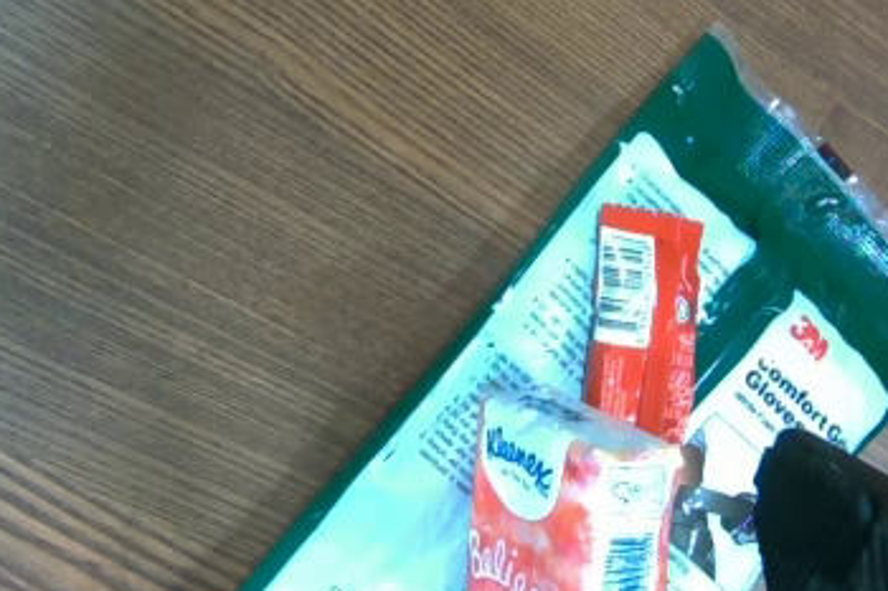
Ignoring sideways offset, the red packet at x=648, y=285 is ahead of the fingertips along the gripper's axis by 12.4cm.
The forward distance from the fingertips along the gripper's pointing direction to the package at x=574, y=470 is 7.1cm.
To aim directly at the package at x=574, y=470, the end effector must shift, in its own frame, down.
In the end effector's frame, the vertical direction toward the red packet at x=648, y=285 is down.
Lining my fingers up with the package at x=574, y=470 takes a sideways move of 5.5cm to the right.
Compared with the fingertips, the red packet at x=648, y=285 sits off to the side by 8.7cm to the right.
